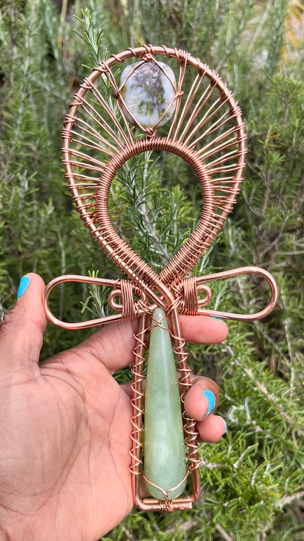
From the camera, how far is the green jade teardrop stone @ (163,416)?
10.3 in
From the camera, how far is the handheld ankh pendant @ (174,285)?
10.7 in
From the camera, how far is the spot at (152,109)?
10.5 in
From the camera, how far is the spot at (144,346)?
10.9 in
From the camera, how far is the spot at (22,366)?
10.0 in
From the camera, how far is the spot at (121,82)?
10.5 in
